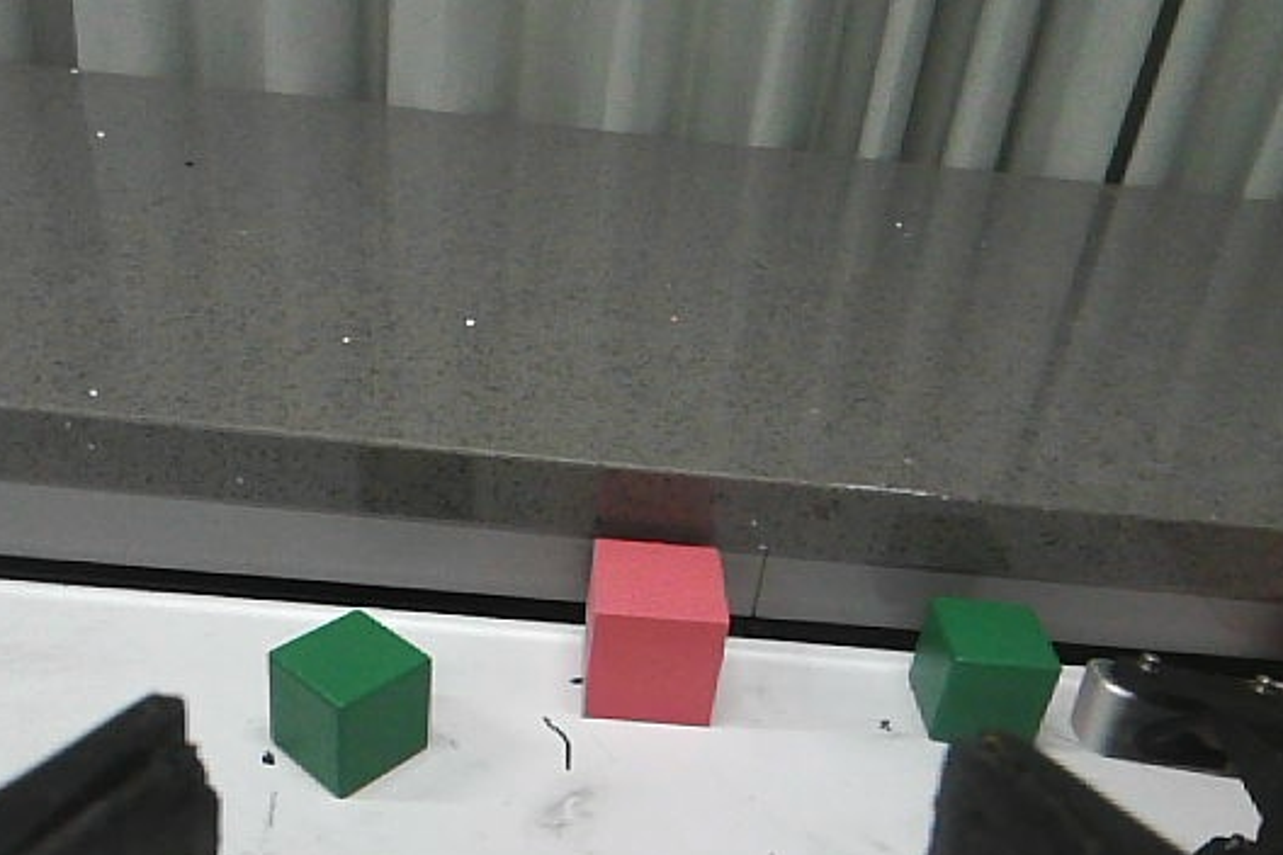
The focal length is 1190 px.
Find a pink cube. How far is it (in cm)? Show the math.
Pixel: (654, 596)
Edges: (649, 719), (663, 544)
Size in the image = √((663 − 649)² + (719 − 544)²) = 176 px
Physical size ≈ 8.0 cm
Depth = focal length × physical size / size in the image = 1190 × 8.0 / 176 = 54.1 cm
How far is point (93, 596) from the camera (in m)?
0.582
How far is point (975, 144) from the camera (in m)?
1.105
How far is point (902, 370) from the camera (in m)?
0.678
